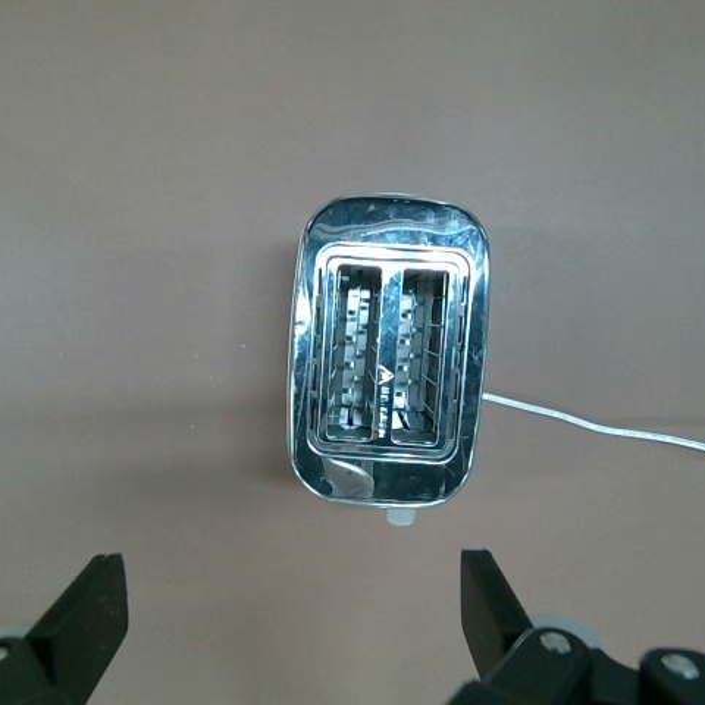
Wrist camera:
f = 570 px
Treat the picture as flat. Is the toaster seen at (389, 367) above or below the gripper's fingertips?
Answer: Above.
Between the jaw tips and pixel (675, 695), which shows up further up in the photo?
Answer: The jaw tips.
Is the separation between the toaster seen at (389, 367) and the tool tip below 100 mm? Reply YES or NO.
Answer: NO.
